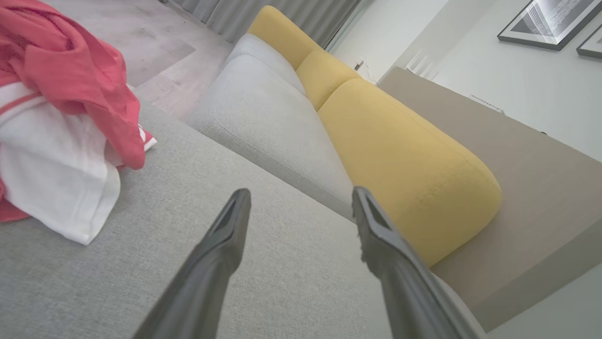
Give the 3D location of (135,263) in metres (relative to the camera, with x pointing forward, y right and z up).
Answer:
(0.212, -0.139, -0.079)

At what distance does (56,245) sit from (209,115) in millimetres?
500

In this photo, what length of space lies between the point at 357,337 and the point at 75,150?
34.5cm

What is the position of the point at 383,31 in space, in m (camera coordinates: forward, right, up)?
(2.331, 0.739, 1.240)

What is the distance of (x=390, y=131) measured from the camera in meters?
1.015

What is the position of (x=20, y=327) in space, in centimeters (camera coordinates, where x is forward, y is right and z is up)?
(14.2, -16.9, -9.5)

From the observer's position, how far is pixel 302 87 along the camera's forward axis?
201.9cm

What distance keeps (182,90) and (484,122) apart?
1498 mm

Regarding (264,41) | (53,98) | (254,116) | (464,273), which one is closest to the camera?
(53,98)

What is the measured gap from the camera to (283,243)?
13.83 inches

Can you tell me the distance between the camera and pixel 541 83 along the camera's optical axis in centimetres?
123.8

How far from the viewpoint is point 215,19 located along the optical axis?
329.4 cm

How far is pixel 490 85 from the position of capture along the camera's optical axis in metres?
1.475

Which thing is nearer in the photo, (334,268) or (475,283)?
(334,268)

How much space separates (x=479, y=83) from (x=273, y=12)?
207.8 cm

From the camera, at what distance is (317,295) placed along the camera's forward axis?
1.038 ft

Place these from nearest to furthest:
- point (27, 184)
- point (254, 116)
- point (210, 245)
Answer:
point (210, 245)
point (27, 184)
point (254, 116)

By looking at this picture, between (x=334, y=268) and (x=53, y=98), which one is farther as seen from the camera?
(x=334, y=268)

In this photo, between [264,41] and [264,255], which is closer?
[264,255]

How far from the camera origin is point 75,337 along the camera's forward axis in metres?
0.156

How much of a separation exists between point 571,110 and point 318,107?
1265mm

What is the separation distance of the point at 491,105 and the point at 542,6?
2.168 feet

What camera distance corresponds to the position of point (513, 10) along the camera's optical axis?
1.608 meters
